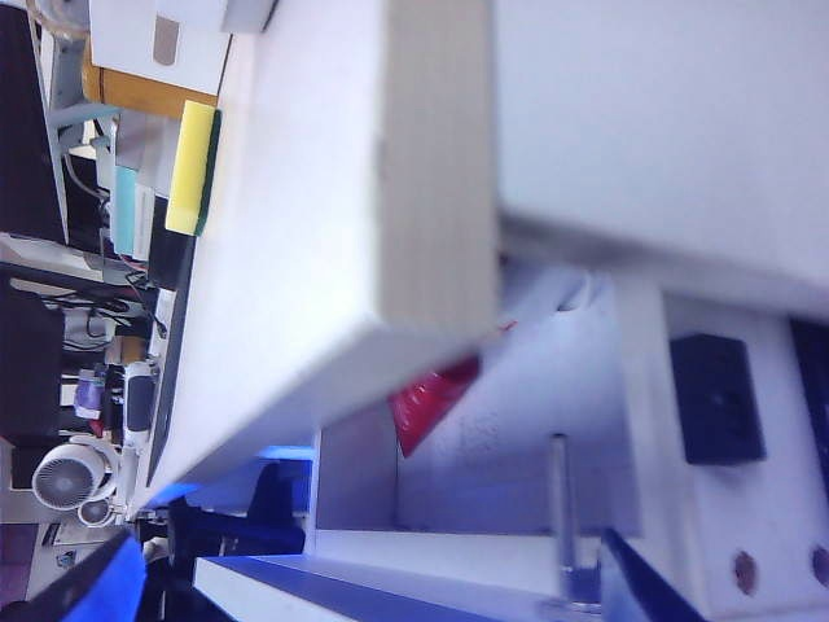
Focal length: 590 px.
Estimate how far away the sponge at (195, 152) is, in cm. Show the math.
Real size ≈ 11.3 cm
Opposite edges: (183, 232), (203, 104)
Size in the image = √((203 - 183)² + (232 - 104)²) = 130 px
Depth = focal length · real size / size in the image = 590 · 11.3 / 130 = 51.3 cm
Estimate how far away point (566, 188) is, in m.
0.110
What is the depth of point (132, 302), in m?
1.485
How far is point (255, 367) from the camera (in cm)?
17.4
